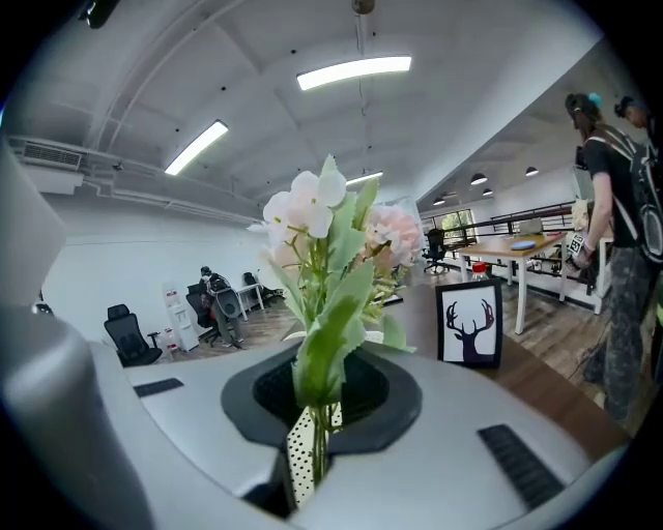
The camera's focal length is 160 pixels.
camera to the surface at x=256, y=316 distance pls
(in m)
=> 3.51
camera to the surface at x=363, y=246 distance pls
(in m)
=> 0.09
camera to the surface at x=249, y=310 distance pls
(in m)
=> 4.02
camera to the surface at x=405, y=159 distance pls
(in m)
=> 4.24
